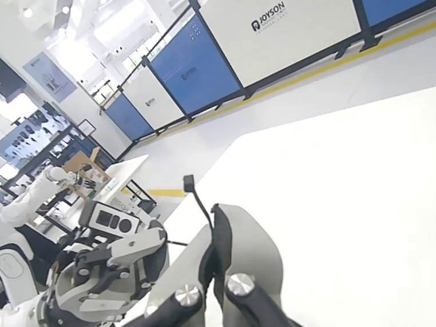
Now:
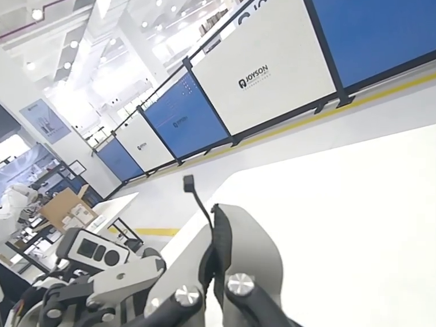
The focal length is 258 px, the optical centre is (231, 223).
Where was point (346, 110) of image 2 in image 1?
[370, 54]
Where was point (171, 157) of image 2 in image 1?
[181, 114]
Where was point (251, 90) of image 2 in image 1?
[265, 34]
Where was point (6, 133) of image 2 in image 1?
[12, 92]
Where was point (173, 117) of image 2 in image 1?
[181, 68]
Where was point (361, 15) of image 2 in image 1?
out of view
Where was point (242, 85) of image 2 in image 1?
[256, 28]
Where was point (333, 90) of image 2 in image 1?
[357, 29]
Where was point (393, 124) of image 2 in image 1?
[421, 71]
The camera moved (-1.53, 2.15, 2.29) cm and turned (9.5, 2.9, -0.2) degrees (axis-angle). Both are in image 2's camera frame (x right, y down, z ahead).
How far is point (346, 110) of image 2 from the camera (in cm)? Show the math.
Same point in image 1: (370, 54)
Lens distortion: small
Without the rotation = (370, 54) rotated by (-9.5, -2.9, 0.2) degrees = (343, 113)
Shift in x = 343 - 346 = -3 px, too small to triangulate
Depth ≈ 214.5 cm
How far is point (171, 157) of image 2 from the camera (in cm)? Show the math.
Same point in image 1: (181, 114)
Lens distortion: small
Without the rotation = (181, 114) rotated by (-9.5, -2.9, 0.2) degrees = (171, 160)
Shift in y = 160 - 157 = 3 px, too small to triangulate
Depth ≈ 407.4 cm
